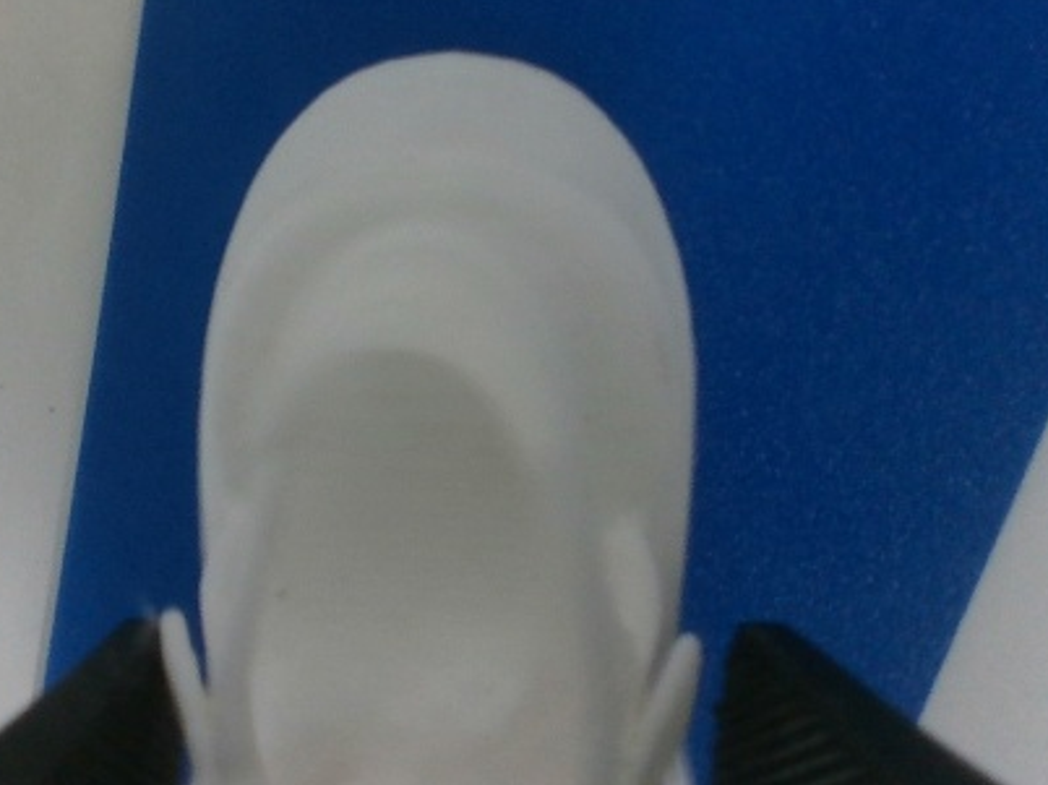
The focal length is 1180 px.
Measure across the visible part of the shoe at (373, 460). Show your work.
Physical size ≈ 6.6 cm
Endpoints: (199, 460), (692, 460)
Apparent size = 692 - 199 = 493 px
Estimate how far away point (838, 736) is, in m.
0.094
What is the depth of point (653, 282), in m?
0.153
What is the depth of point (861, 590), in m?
0.152
